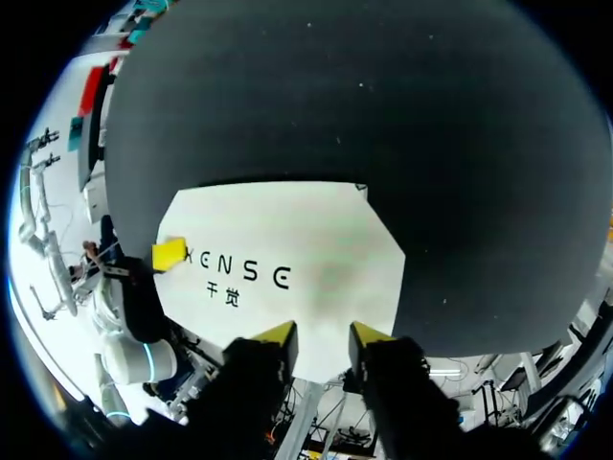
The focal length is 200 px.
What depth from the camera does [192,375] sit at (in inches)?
86.15

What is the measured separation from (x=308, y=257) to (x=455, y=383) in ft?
6.90

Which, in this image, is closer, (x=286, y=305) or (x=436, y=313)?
(x=286, y=305)

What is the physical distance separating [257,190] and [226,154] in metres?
0.08

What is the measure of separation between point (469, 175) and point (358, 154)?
9.7cm

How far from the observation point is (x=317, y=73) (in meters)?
0.13

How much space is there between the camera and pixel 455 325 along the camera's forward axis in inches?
7.08

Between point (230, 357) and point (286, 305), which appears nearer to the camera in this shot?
point (230, 357)

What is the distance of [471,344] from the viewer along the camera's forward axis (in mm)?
183

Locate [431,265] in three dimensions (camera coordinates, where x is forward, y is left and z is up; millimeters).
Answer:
(165, -102, -19)

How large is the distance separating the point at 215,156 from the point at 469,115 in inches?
9.96

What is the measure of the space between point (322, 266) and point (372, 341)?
63mm

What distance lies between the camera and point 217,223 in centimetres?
16.1

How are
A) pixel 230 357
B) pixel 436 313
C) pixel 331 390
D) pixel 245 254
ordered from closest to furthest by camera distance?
pixel 230 357 < pixel 245 254 < pixel 436 313 < pixel 331 390

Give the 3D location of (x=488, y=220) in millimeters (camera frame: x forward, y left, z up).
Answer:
(132, -149, 22)

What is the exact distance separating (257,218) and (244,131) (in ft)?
0.32

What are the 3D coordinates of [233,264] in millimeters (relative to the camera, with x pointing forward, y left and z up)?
(155, 72, -16)

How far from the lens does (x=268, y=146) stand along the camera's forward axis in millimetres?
166

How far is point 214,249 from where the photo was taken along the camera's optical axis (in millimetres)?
162

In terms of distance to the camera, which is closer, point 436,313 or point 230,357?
point 230,357

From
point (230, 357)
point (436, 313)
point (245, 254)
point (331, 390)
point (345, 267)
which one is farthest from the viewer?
point (331, 390)

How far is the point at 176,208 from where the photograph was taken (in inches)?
7.12

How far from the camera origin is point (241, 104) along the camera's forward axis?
15.5 cm
